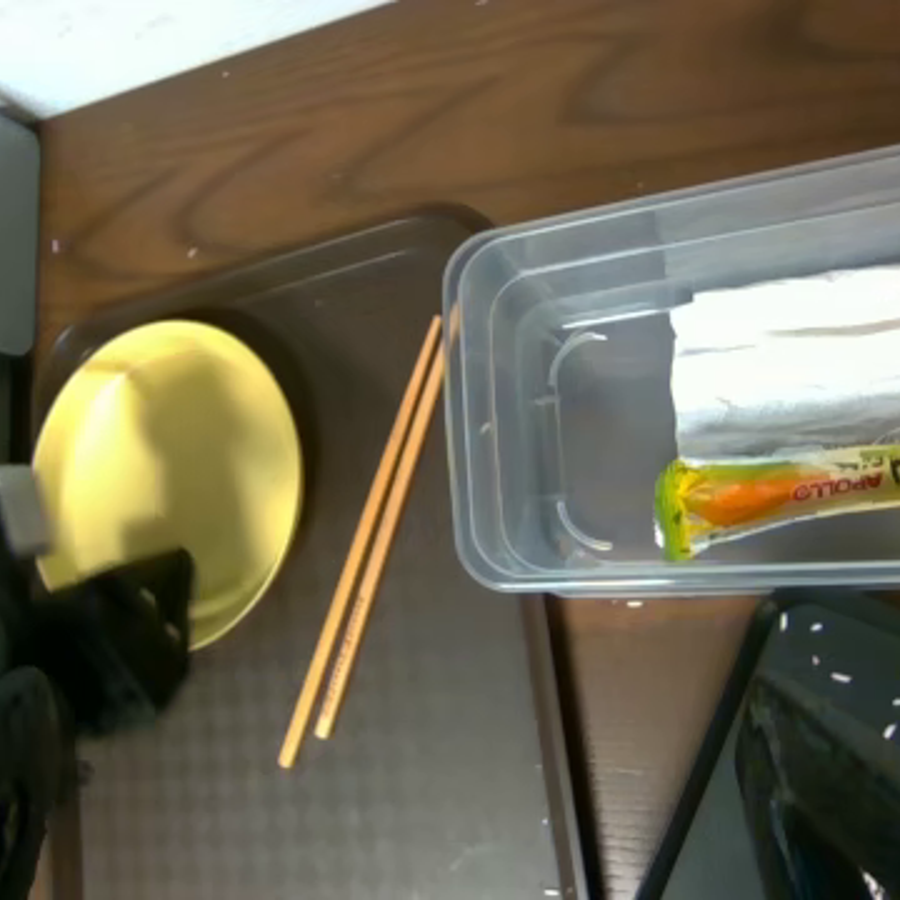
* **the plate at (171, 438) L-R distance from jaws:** Left 128 mm
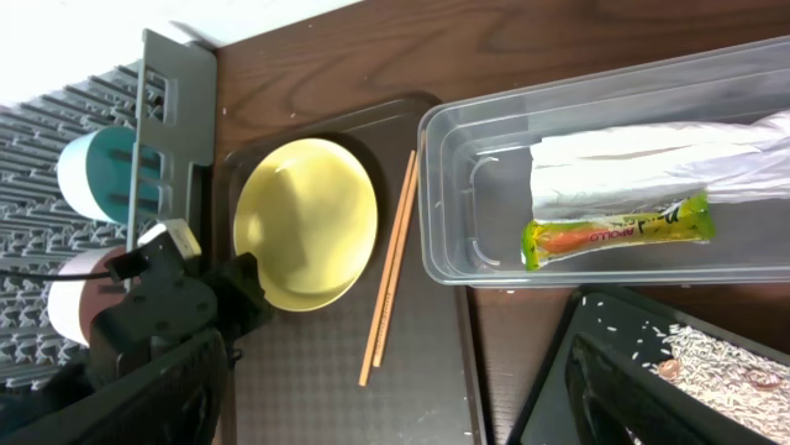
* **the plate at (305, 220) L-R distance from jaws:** Left 99 mm
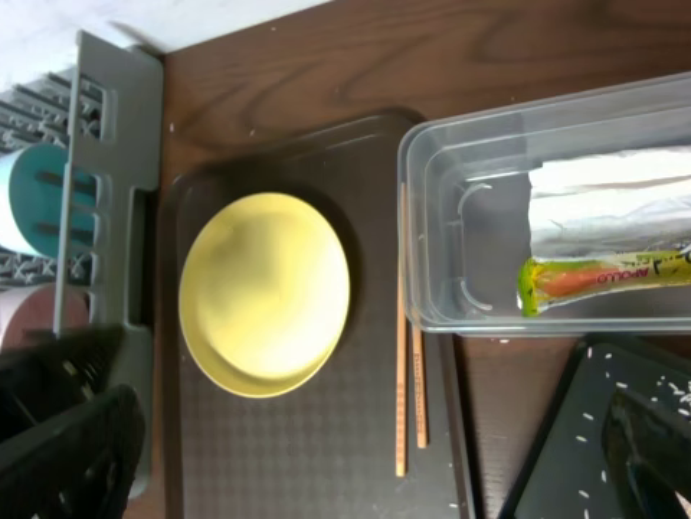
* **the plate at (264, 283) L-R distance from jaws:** Left 101 mm
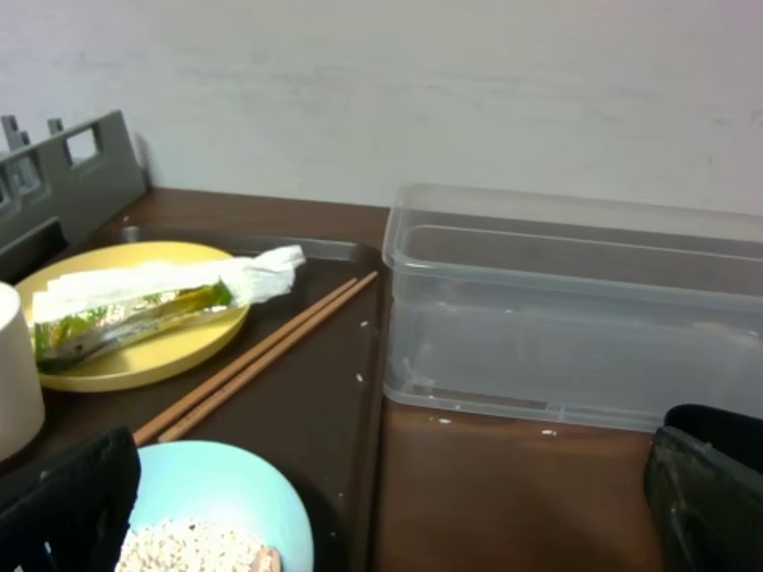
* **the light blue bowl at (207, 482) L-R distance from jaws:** Left 85 mm
